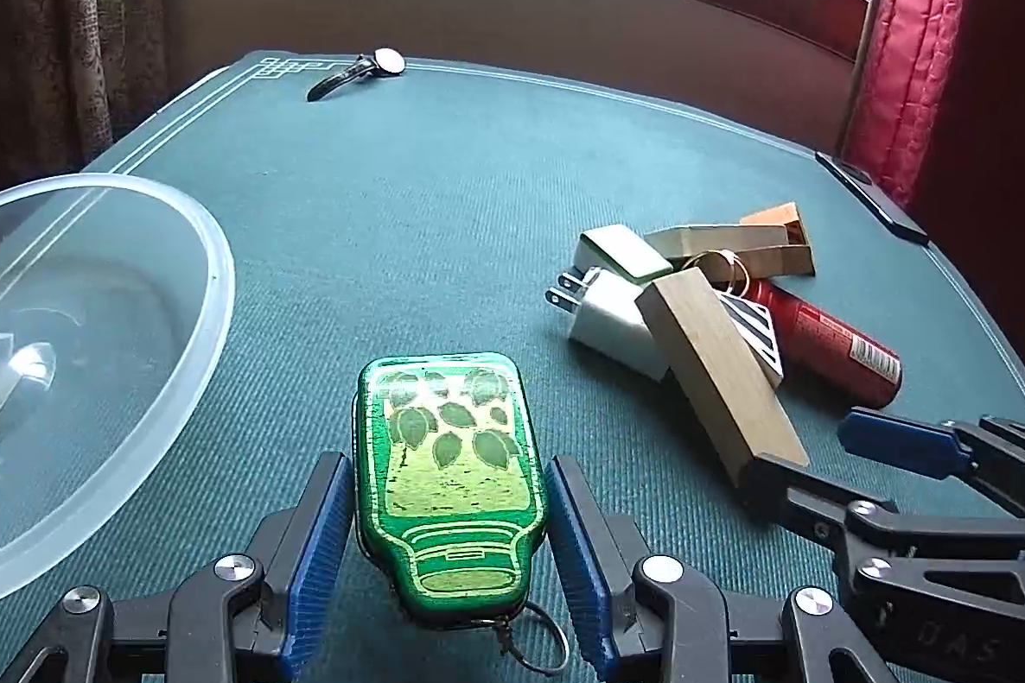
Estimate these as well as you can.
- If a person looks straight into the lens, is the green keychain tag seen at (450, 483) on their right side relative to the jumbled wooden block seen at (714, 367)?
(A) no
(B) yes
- (B)
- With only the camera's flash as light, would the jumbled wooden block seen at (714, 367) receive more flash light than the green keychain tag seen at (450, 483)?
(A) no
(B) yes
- (A)
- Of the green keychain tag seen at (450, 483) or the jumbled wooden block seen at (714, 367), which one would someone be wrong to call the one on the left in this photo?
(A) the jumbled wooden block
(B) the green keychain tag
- (A)
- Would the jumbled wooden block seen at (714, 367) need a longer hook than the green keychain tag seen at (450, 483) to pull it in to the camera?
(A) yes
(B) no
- (A)
